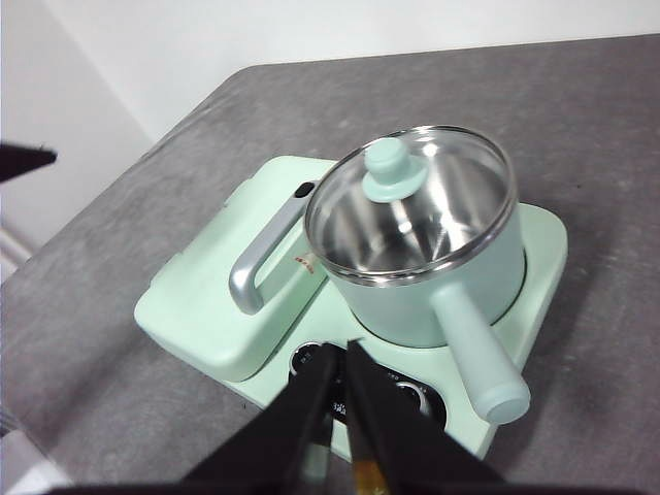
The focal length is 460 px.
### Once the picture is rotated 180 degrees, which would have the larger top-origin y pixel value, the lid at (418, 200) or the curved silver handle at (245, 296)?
The lid.

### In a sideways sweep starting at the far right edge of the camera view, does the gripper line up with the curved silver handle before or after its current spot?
After.

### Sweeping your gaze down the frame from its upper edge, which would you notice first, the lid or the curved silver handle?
The lid.

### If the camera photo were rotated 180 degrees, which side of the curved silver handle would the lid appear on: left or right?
Left.

